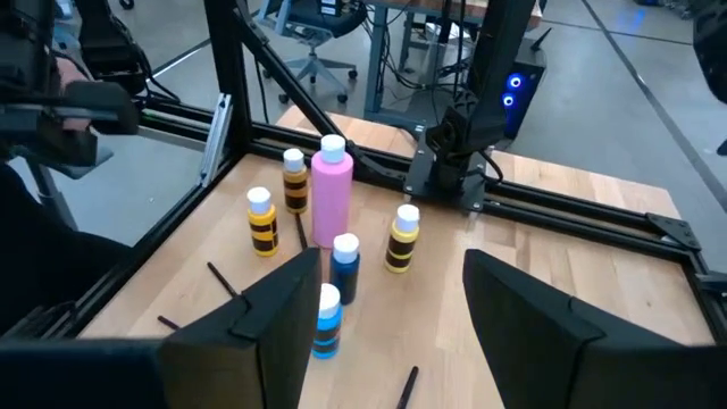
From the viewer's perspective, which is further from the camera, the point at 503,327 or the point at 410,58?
the point at 410,58

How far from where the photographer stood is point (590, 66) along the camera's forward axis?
11.014 feet

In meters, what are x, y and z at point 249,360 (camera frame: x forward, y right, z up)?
(0.055, -0.017, -0.024)

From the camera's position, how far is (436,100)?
7.384 ft

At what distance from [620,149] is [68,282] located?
9.284ft

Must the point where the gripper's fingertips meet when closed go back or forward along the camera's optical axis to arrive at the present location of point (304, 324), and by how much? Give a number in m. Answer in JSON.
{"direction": "back", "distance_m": 0.024}

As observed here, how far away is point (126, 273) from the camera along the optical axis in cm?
45.7

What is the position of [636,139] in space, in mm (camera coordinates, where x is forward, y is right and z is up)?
(2466, 1855, 420)

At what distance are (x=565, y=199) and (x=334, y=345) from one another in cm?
44.7

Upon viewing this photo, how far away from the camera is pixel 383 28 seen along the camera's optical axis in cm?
167.7

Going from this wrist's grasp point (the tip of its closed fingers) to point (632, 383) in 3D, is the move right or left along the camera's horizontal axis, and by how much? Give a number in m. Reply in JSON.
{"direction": "right", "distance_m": 0.026}

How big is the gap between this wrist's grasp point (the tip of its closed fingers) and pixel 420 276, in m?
0.40

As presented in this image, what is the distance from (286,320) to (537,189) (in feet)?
2.06

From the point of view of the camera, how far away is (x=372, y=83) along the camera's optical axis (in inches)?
72.83

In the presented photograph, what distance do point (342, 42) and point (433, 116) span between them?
1.51m

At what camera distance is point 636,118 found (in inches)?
105.75

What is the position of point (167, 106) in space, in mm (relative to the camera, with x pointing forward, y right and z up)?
(711, -376, 185)

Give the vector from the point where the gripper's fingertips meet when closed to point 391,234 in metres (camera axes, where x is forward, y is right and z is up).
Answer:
(0.350, 0.026, -0.023)

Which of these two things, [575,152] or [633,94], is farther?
[633,94]

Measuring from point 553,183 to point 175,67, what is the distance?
2.85 metres

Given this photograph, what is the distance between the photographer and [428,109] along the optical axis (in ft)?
7.02

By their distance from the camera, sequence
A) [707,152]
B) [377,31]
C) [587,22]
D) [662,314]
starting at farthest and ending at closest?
[587,22], [707,152], [377,31], [662,314]

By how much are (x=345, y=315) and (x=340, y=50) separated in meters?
2.93

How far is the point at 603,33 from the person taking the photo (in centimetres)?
383.9

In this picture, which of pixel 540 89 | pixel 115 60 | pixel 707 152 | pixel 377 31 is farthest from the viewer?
pixel 540 89

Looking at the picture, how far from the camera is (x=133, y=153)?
1949mm

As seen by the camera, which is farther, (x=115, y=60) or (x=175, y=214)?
(x=115, y=60)
